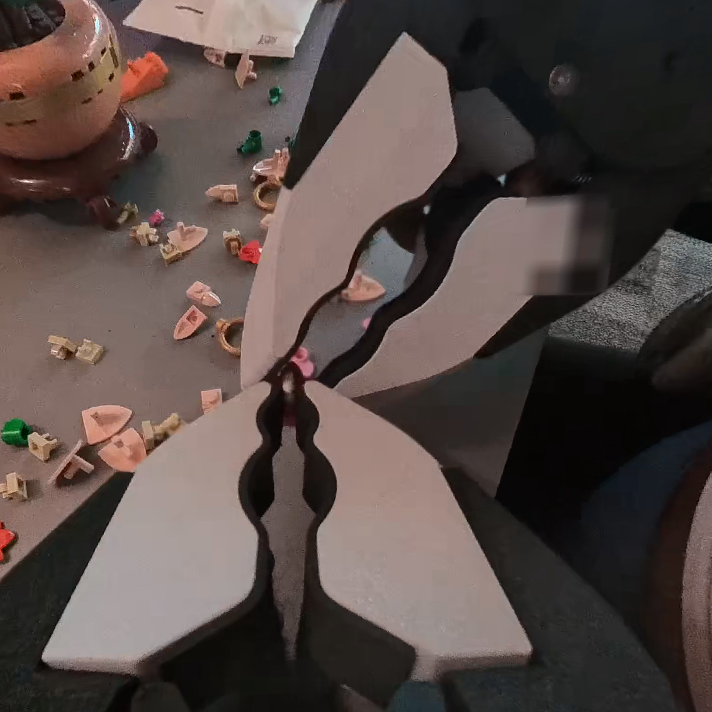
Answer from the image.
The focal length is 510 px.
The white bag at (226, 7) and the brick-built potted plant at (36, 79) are 7 inches apart.
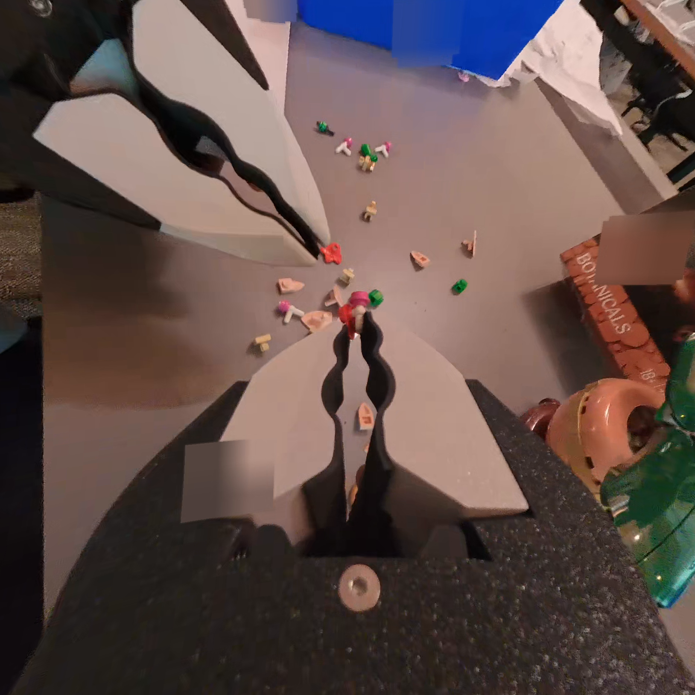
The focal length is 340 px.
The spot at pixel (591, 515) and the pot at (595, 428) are 5 inches apart.
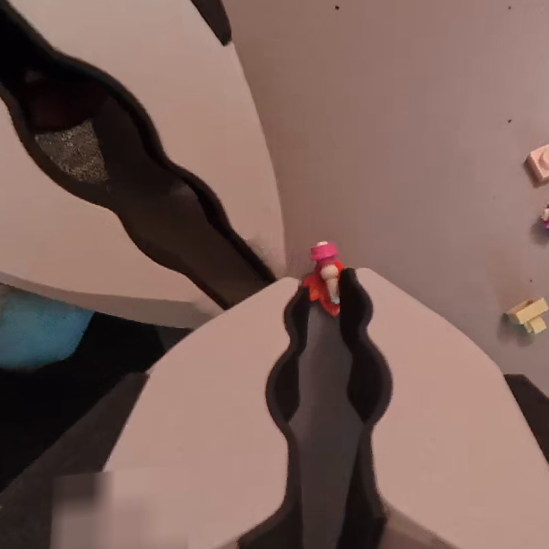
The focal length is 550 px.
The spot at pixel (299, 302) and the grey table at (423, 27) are 4 inches apart.
